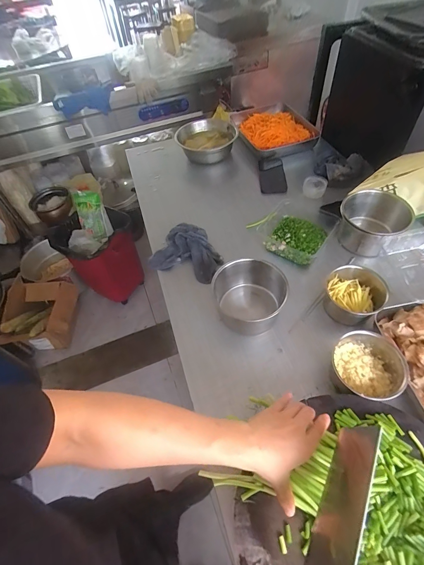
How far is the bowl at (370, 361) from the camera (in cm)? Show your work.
Endpoints: (332, 365), (407, 366)
True size ≈ 13.4 cm
Apparent size = √((407 − 332)² + (366 − 365)²) = 75 px
Focal length ≈ 290 px
Depth = focal length × true size / apparent size = 290 × 13.4 / 75 = 51.8 cm
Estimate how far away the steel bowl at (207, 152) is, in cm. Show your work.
Endpoints: (174, 136), (237, 136)
True size ≈ 21.7 cm
Apparent size = 237 − 174 = 63 px
Depth = focal length × true size / apparent size = 290 × 21.7 / 63 = 99.9 cm
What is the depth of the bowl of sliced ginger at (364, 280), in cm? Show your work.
Endpoints: (323, 296), (388, 296)
True size ≈ 13.5 cm
Apparent size = 388 − 323 = 65 px
Depth = focal length × true size / apparent size = 290 × 13.5 / 65 = 60.2 cm
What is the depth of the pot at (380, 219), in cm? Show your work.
Endpoints: (339, 223), (413, 222)
True size ≈ 17.6 cm
Apparent size = √((413 − 339)² + (223 − 222)²) = 74 px
Depth = focal length × true size / apparent size = 290 × 17.6 / 74 = 69.0 cm
